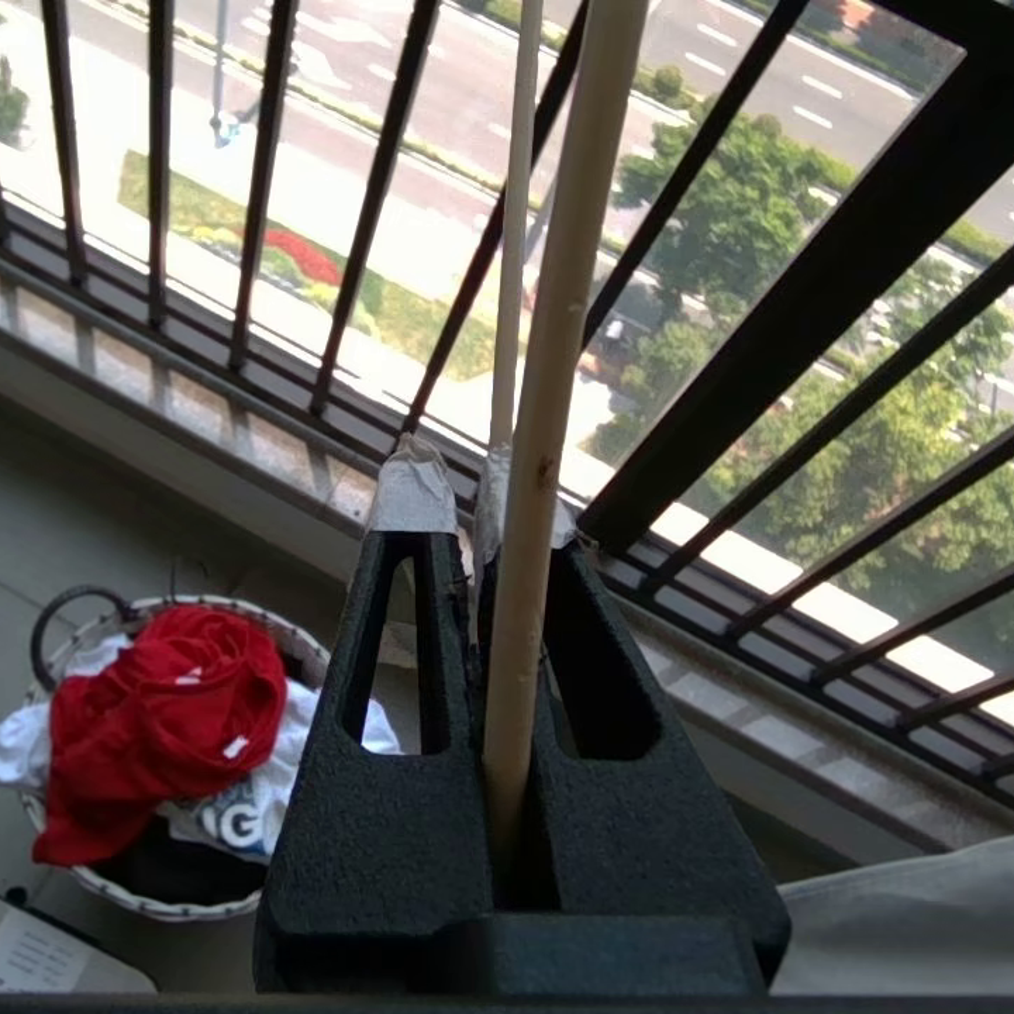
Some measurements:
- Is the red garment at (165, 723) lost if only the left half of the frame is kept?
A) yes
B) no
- B
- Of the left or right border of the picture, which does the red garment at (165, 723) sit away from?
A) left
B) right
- B
